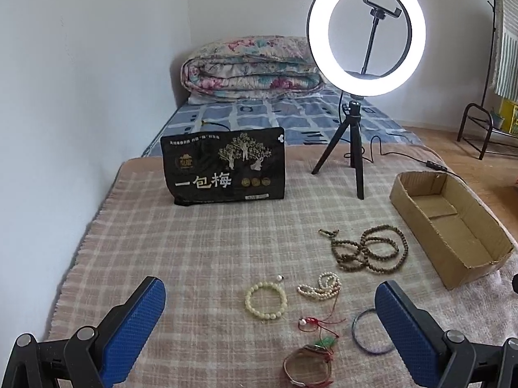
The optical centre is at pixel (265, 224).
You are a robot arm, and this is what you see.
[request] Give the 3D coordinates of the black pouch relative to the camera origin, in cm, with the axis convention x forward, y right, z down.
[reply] (47.9, -8.1, -7.8)
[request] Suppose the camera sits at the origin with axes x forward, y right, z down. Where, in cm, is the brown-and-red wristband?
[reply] (25.9, 5.0, 19.4)
